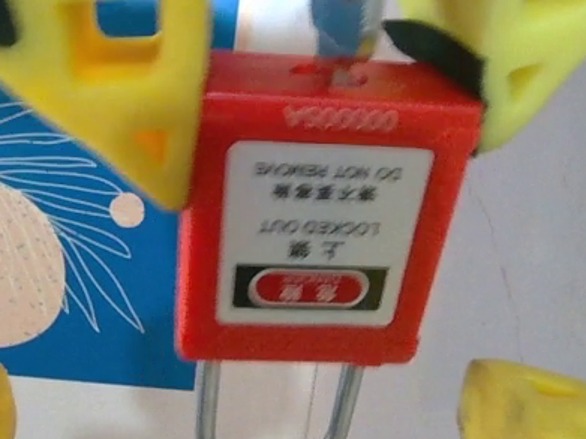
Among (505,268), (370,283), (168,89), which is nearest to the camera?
(168,89)

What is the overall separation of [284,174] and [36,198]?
1.824ft

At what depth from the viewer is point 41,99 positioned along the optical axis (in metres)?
0.063

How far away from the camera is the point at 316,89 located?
0.074 meters

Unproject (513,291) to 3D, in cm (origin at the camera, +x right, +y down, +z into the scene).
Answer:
(10.4, 3.4, 29.7)

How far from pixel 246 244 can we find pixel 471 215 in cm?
28.3

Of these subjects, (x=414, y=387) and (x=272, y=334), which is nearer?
(x=272, y=334)

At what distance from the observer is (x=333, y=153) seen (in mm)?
75

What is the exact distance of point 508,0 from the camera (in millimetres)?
67

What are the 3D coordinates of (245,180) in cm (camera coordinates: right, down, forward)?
(-0.6, -0.5, 7.5)

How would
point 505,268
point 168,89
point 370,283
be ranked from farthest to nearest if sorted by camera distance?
point 505,268 → point 370,283 → point 168,89

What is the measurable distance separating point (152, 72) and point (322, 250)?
0.034 metres

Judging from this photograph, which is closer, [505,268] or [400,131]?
[400,131]

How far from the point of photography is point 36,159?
1.839ft

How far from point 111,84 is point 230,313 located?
39 millimetres

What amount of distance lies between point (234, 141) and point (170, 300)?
22.18 inches

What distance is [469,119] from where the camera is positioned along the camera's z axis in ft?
0.252

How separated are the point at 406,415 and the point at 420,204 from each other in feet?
1.163

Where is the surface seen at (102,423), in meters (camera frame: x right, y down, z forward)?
(-0.205, 0.219, 0.631)

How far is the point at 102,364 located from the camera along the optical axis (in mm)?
617

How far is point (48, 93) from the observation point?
0.063 m

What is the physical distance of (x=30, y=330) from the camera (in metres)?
0.596

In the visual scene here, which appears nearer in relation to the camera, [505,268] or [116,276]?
[505,268]
